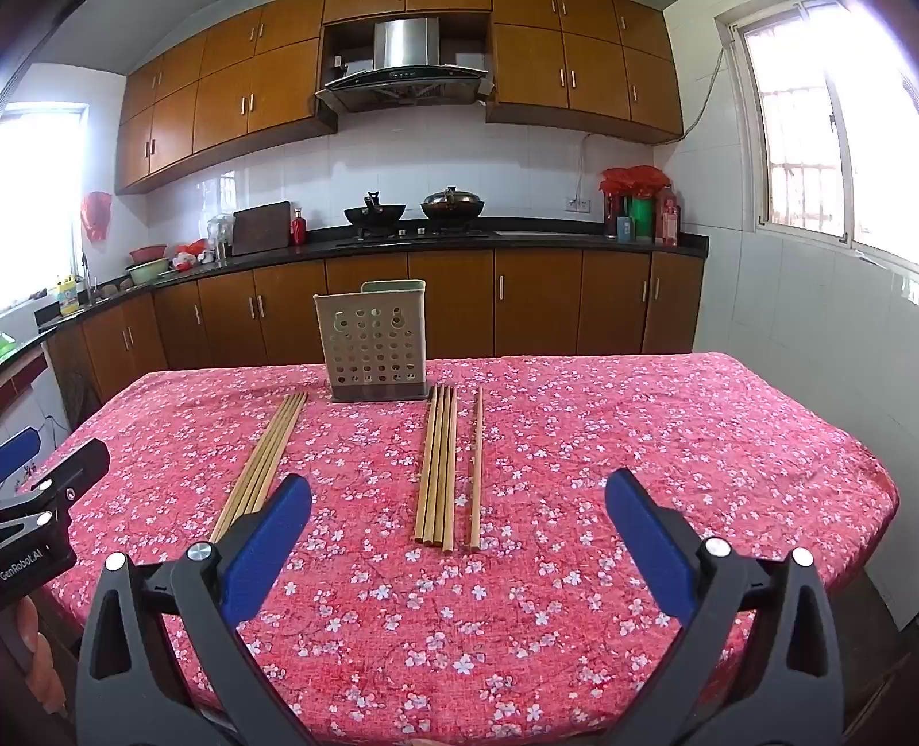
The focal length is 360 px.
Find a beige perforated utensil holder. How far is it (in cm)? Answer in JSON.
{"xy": [374, 350], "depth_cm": 42.4}
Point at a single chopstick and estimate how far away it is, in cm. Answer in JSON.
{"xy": [477, 468], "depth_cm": 32.0}
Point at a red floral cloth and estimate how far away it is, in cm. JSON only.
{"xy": [661, 448], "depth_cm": 33.5}
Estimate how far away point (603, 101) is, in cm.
135.3
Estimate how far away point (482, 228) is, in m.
1.967
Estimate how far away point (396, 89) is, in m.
1.362
